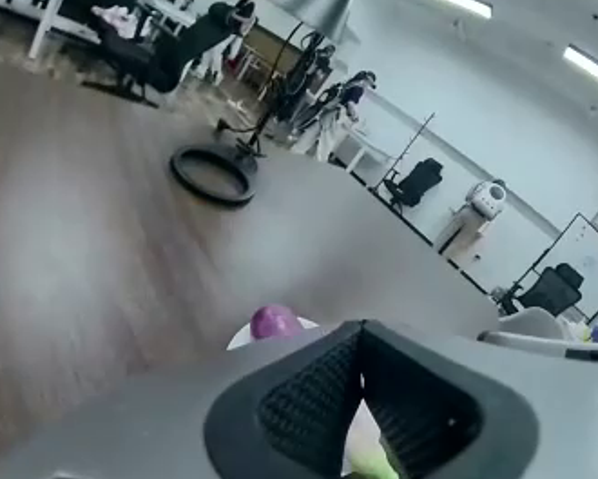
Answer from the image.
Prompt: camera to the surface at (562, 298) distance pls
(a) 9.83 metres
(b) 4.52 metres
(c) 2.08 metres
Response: c

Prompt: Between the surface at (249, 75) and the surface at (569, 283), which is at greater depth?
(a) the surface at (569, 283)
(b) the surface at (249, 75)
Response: b

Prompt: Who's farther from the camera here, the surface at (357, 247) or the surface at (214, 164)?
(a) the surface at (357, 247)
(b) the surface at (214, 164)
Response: a

